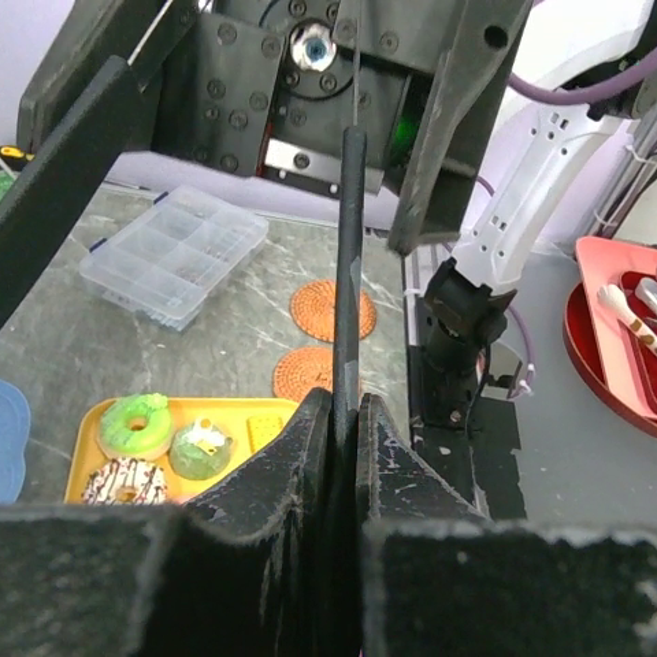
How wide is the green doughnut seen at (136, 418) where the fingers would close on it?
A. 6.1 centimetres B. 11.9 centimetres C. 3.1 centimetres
A
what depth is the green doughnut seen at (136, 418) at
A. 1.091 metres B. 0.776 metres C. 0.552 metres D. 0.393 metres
C
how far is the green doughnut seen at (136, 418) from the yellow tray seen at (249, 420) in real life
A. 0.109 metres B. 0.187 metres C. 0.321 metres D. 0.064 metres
A
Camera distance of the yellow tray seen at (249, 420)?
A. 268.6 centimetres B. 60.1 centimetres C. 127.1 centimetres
B
